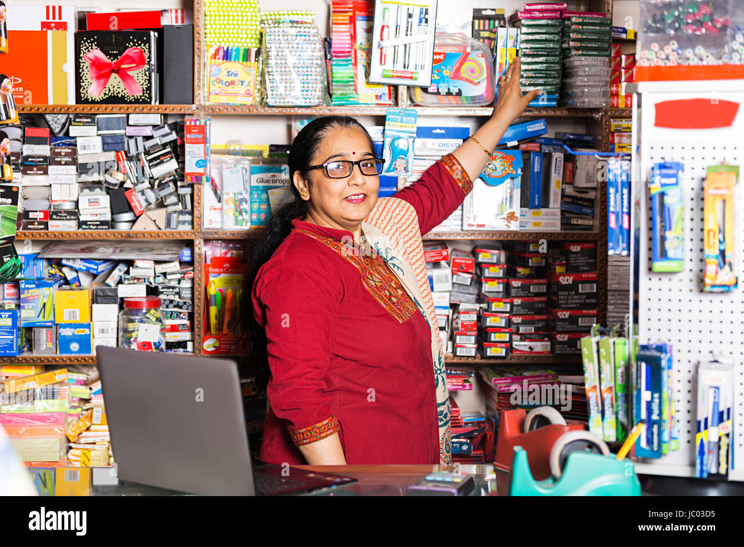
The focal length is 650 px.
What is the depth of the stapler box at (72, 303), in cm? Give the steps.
Opposite edges: (54, 305), (91, 305)
Actual size across the line of sight ≈ 16.8 cm
Apparent size = 91 − 54 = 37 px
Depth = focal length × actual size / apparent size = 650 × 16.8 / 37 = 295.1 cm
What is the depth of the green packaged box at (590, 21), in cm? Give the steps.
Opposite edges: (564, 20), (611, 21)
Actual size across the line of sight ≈ 21.7 cm
Apparent size = √((611 − 564)² + (21 − 20)²) = 47 px
Depth = focal length × actual size / apparent size = 650 × 21.7 / 47 = 300.1 cm
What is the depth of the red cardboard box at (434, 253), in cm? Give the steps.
Opposite edges: (423, 253), (448, 253)
Actual size across the line of sight ≈ 12.0 cm
Apparent size = 448 − 423 = 25 px
Depth = focal length × actual size / apparent size = 650 × 12.0 / 25 = 312.0 cm
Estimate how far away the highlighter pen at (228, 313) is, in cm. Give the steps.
Opposite edges: (230, 288), (226, 333)
Actual size across the line of sight ≈ 20.9 cm
Apparent size = √((230 − 226)² + (333 − 288)²) = 45 px
Depth = focal length × actual size / apparent size = 650 × 20.9 / 45 = 301.9 cm
